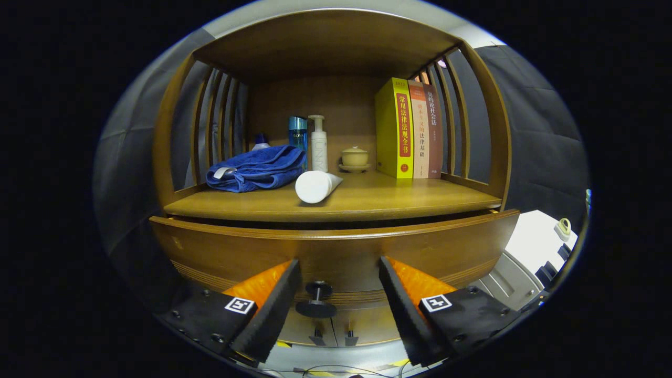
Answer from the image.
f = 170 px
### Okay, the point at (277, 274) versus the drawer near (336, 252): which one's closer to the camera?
The point at (277, 274).

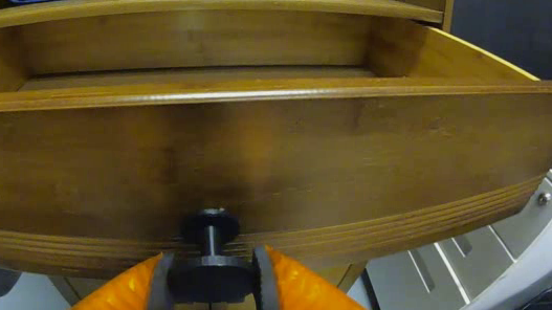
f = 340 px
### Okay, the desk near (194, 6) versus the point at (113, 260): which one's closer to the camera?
The point at (113, 260).

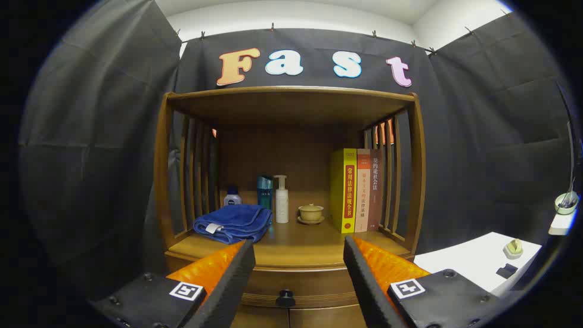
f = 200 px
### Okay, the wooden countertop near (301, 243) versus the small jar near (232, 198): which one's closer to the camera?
The wooden countertop.

